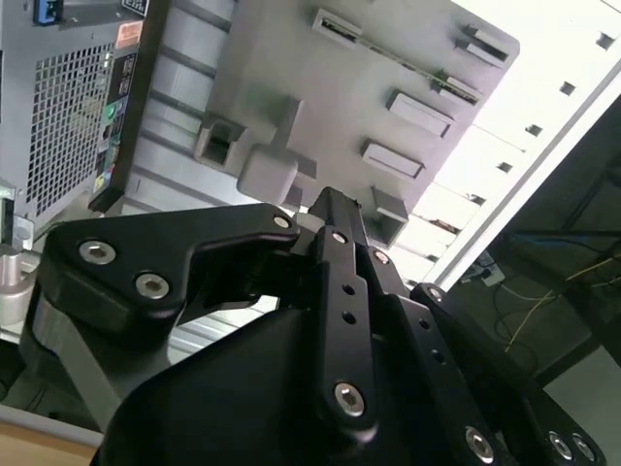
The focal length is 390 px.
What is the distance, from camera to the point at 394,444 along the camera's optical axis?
0.227 feet

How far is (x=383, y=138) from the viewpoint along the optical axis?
1.127ft

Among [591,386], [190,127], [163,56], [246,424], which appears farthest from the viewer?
[591,386]

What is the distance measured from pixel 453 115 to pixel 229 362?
31.8 cm

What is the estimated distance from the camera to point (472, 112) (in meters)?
0.328

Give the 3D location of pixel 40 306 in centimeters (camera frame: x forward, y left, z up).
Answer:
(7.7, 5.4, -1.5)

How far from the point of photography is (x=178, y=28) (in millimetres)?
310

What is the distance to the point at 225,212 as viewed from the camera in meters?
0.108

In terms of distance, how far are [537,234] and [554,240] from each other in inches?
2.54

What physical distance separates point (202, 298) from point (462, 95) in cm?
27.8

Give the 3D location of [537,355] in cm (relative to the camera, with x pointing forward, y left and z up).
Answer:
(162.7, -97.5, -53.7)

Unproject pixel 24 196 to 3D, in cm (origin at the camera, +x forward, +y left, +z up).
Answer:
(23.0, 17.2, 2.0)

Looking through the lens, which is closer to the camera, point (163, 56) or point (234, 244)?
point (234, 244)

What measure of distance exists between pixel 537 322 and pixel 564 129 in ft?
4.717

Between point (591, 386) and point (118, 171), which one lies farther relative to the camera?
point (591, 386)

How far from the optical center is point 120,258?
0.249ft

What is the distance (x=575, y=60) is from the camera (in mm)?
312

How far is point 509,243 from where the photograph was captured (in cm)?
132.3

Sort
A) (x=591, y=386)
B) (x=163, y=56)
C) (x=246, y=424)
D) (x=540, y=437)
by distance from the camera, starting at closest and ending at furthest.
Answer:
(x=246, y=424) < (x=540, y=437) < (x=163, y=56) < (x=591, y=386)

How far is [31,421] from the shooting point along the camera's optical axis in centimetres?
86.0

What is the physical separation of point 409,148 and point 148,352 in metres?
0.315

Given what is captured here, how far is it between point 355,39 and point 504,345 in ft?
5.413

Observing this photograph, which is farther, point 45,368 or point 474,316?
point 474,316
